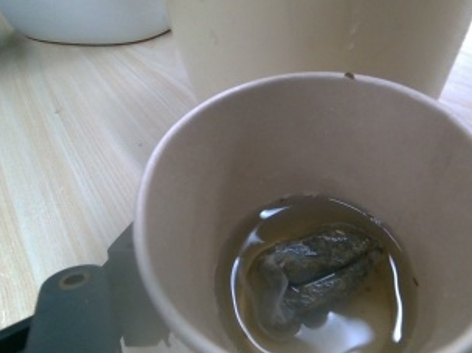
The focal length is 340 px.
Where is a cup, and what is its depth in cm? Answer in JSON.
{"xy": [248, 41], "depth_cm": 11.8}
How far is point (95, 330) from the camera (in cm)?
5.2
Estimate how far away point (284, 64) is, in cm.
11.9
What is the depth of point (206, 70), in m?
0.146
